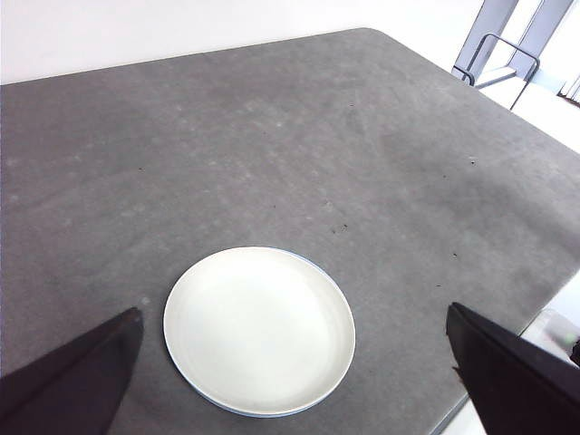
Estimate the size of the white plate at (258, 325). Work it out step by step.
Physical size ~ 20.7 cm
Opposite edges: (164, 331), (354, 331)
Size in the image = 354 - 164 = 190 px
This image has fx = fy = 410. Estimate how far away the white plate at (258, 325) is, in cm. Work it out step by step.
Distance from the camera = focal length * physical size / size in the image = 410 * 20.7 / 190 = 44.7 cm
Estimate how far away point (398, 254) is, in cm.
57.9
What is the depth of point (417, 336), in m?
0.494
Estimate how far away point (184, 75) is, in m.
0.799
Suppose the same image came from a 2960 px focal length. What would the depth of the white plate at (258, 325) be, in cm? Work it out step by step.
Distance from the camera = focal length * physical size / size in the image = 2960 * 20.7 / 190 = 322.5 cm
